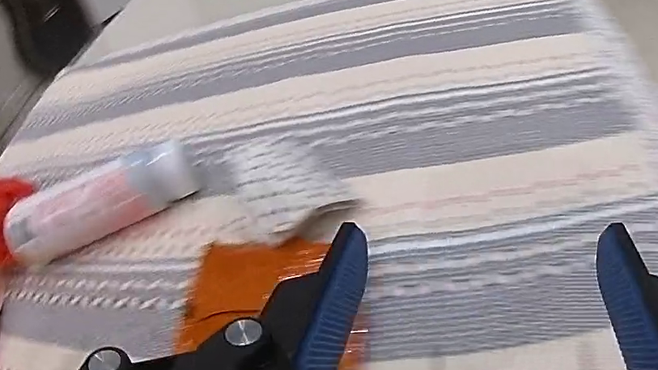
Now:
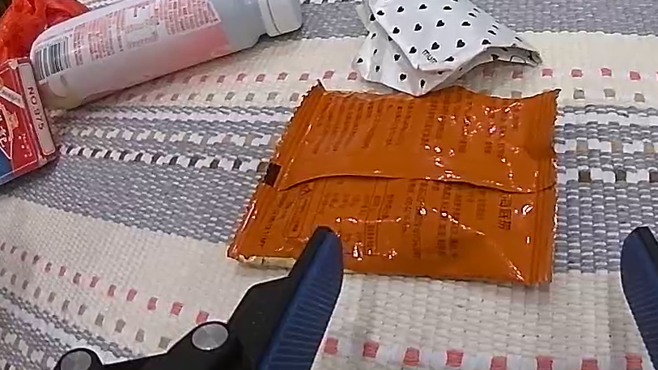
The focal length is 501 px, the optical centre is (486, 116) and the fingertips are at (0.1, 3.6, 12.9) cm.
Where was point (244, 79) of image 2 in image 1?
[166, 235]
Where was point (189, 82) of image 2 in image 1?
[128, 239]
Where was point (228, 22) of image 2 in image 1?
[146, 194]
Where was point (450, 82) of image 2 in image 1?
[295, 234]
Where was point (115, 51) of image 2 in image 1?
[70, 222]
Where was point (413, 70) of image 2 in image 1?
[269, 229]
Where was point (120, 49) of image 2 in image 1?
[74, 221]
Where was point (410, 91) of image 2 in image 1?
[270, 243]
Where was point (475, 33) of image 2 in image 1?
[306, 197]
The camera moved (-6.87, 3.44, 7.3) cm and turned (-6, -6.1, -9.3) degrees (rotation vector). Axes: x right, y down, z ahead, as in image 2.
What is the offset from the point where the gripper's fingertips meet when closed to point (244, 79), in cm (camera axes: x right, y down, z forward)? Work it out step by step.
In image 1: (166, 235)
Lens distortion: too large to triangulate
Depth by eye ≈ 23.0 cm
Right of the camera ≈ -12.1 cm
Down from the camera ≈ -1.8 cm
Offset = (right, down, depth) - fingertips = (-12.1, -1.8, 23.0) - (0.1, 3.6, 12.9) = (-12.2, -5.4, 10.1) cm
Would closing now pinch that exact spot? no
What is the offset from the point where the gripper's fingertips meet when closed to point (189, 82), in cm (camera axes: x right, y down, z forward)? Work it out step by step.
In image 1: (128, 239)
Lens distortion: too large to triangulate
Depth by eye ≈ 23.3 cm
Right of the camera ≈ -15.9 cm
Down from the camera ≈ -1.8 cm
Offset = (right, down, depth) - fingertips = (-15.9, -1.8, 23.3) - (0.1, 3.6, 12.9) = (-16.0, -5.4, 10.4) cm
Would closing now pinch that exact spot? no
